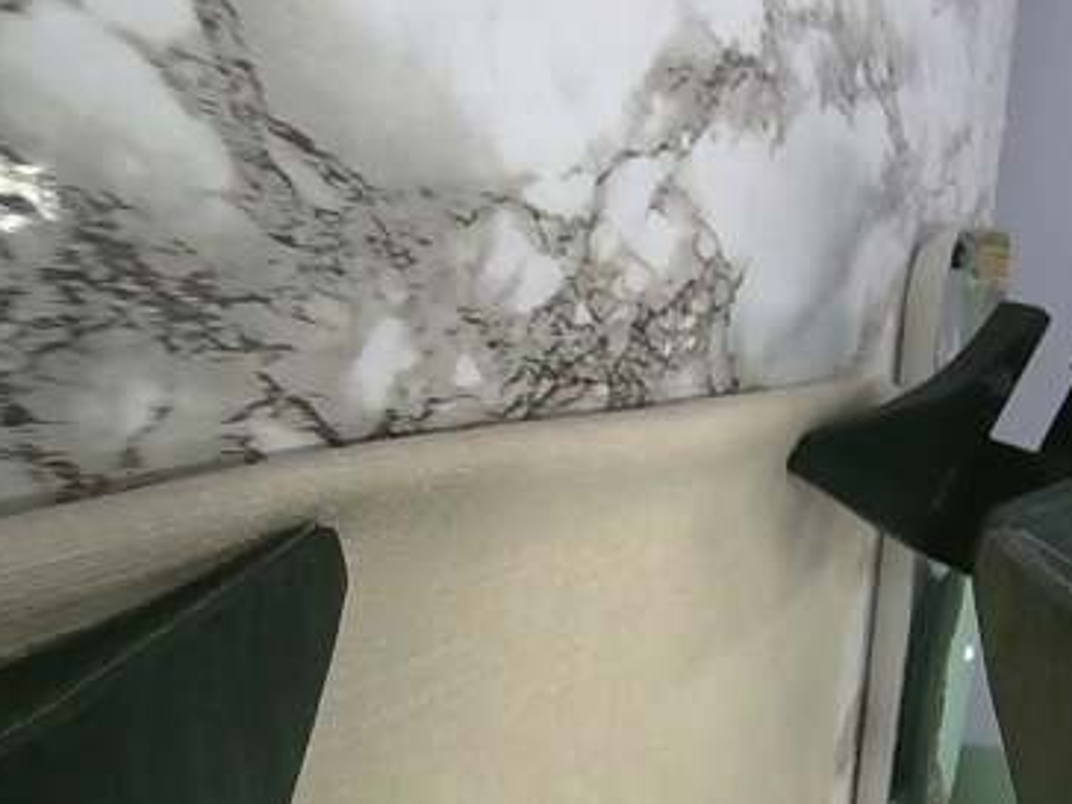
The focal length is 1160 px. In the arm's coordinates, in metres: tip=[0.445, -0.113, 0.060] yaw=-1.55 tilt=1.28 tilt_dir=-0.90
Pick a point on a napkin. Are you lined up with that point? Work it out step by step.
Napkin: at (546, 723)
Spot straight below the gripper: (379, 518)
Error right in the image: about 0.052 m
Error up in the image: about -0.061 m
Image right, in the arm's axes = (cos(yaw), sin(yaw)) = (cos(-1.55), sin(-1.55)) = (0.021, -1.000)
Image up, in the arm's axes = (-sin(yaw), cos(yaw)) = (1.000, 0.021)
Move = error right * image right + error up * image up = 0.052 * (0.021, -1.000) + (-0.061) * (1.000, 0.021) = (-0.060, -0.053) m
Goal = tip + move = (0.445, -0.113) + (-0.060, -0.053) = (0.385, -0.166) m
Length of the move = sqrt((-0.060)^2 + (-0.053)^2) = 0.080 m
Lined up (within 0.02 m)? 0.080 >= 0.02, so no
